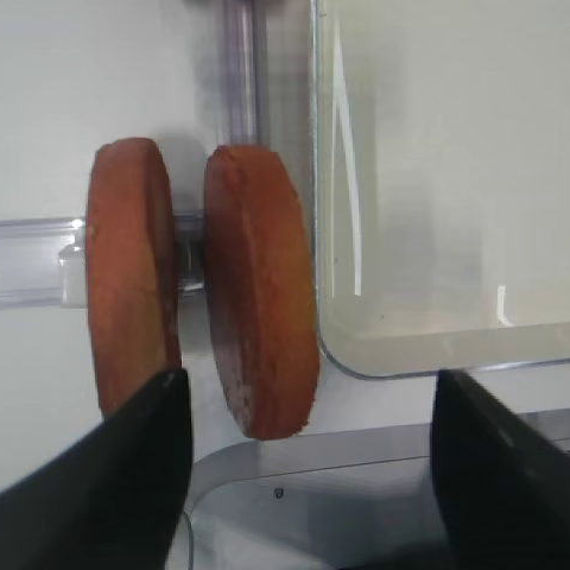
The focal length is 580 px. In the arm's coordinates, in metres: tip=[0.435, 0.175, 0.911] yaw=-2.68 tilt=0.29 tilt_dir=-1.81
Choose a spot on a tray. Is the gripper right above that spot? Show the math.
Tray: pixel (501, 141)
Going straight down, the gripper lands at: (290, 349)
Gap right in the picture ≈ 0.110 m
Gap up in the picture ≈ 0.056 m
Picture right, in the arm's axes = (cos(yaw), sin(yaw)) = (cos(-2.68), sin(-2.68)) = (-0.895, -0.445)
Picture up, in the arm's axes = (-sin(yaw), cos(yaw)) = (0.445, -0.895)
Move = gap right × picture right + gap up × picture up = 0.110 × (-0.895, -0.445) + 0.056 × (0.445, -0.895) = (-0.074, -0.099) m
Target = tip + move = (0.435, 0.175) + (-0.074, -0.099) = (0.361, 0.076) m
Length of the move = √((-0.074)² + (-0.099)²) = 0.124 m
Lined up (within 0.02 m)? 0.124 ≥ 0.02, so no
